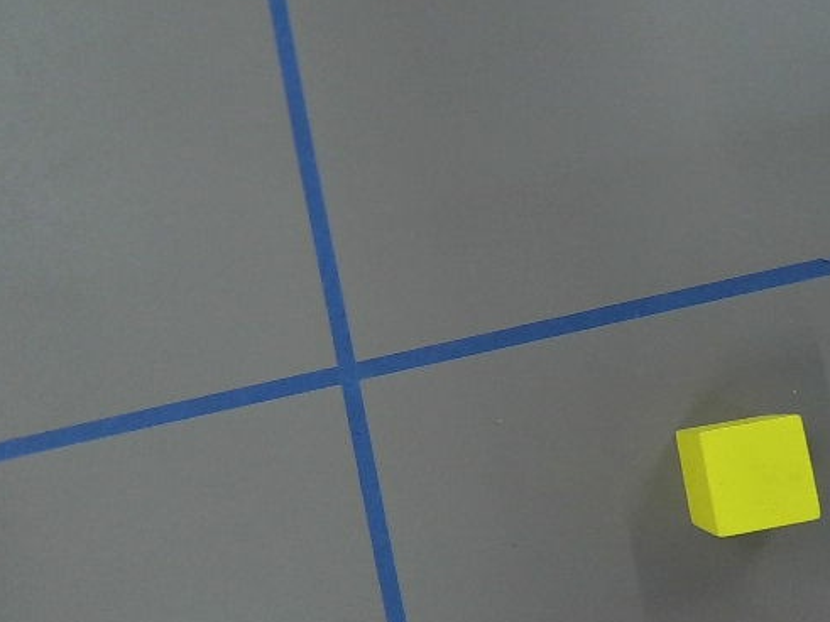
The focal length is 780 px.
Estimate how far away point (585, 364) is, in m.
0.420
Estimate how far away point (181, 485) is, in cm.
41.7
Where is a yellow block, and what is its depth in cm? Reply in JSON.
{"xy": [746, 467], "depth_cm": 36.5}
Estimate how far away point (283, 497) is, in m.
0.416
